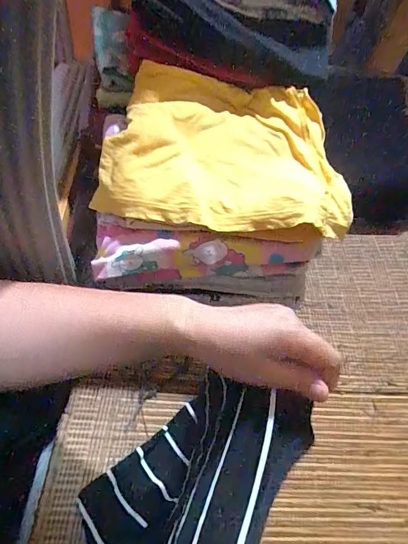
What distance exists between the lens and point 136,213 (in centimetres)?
38.0

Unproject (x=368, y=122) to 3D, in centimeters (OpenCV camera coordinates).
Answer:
(35.2, -32.0, 83.2)

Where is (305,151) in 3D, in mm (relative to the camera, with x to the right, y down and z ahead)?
(112, -132, 427)

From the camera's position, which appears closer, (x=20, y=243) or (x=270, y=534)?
(x=20, y=243)

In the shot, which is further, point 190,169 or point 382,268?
point 382,268

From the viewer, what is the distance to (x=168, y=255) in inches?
15.59

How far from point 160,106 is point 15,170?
21.1 centimetres

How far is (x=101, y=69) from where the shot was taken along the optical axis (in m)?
0.464

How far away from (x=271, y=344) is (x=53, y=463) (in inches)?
10.69

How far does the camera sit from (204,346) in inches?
11.70

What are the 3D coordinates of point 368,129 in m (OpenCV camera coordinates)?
(0.356, -0.310, 0.845)

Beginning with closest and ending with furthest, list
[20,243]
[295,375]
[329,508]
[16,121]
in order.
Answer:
[16,121] → [295,375] → [20,243] → [329,508]

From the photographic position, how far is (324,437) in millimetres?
472

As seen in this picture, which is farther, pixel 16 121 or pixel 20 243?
pixel 20 243

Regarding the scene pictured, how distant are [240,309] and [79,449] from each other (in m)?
0.246

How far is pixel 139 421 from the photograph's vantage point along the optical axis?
442 millimetres

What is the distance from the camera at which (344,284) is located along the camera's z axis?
0.582 m

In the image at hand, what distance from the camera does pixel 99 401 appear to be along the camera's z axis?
44.0 centimetres

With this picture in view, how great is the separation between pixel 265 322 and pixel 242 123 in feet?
0.878

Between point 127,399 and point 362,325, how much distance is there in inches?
13.27

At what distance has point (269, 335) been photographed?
11.29 inches

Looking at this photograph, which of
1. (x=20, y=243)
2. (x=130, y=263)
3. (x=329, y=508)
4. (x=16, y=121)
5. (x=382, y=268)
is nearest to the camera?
(x=16, y=121)

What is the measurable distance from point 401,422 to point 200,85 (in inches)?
18.83
